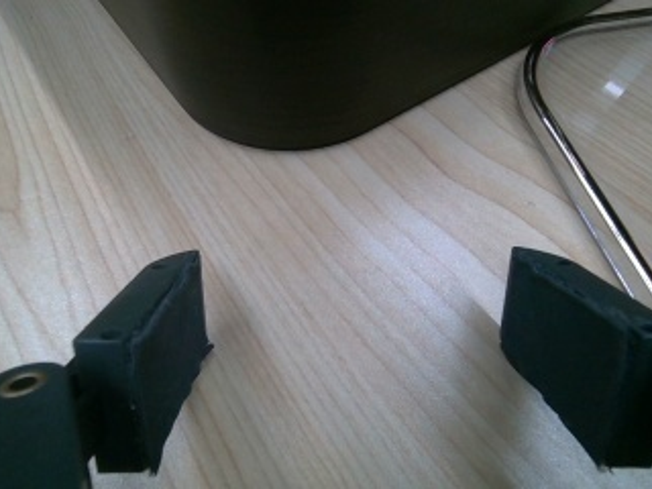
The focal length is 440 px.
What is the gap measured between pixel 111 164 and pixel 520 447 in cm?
12.9

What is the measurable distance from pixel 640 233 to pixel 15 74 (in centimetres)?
20.2

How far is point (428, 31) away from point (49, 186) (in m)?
0.114

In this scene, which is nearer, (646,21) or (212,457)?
(212,457)

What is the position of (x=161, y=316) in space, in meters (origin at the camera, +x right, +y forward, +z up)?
(-0.024, 0.064, -0.011)

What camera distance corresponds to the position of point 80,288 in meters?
0.109

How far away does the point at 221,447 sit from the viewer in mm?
92

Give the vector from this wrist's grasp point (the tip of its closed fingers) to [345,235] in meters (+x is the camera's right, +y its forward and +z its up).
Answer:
(-0.001, 0.005, 0.009)

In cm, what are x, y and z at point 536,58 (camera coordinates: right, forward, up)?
(6.9, 14.5, 6.1)

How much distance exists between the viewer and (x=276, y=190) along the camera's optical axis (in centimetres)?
12.5

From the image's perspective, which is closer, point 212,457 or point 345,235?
point 212,457

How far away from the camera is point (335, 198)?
0.406 ft

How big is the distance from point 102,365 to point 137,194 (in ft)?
0.255

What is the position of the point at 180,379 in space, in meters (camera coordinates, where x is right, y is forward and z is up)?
(-0.024, 0.072, -0.022)

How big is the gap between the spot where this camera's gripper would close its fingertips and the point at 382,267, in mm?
8

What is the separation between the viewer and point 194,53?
0.358 feet

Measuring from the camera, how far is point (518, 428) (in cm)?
9.4

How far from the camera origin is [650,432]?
6.3 cm

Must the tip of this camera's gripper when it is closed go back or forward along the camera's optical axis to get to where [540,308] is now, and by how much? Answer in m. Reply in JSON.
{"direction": "back", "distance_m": 0.034}

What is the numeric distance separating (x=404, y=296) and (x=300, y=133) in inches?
2.10

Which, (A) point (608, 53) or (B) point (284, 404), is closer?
(B) point (284, 404)

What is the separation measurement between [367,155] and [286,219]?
32 millimetres

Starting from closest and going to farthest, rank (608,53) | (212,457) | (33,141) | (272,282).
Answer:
(212,457), (272,282), (33,141), (608,53)

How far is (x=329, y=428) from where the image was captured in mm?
94

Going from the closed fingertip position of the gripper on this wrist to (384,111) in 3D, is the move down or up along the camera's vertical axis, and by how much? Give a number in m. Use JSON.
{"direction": "up", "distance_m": 0.046}

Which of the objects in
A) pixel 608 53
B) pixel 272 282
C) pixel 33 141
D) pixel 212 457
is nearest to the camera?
pixel 212 457

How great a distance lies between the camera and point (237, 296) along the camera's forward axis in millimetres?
109
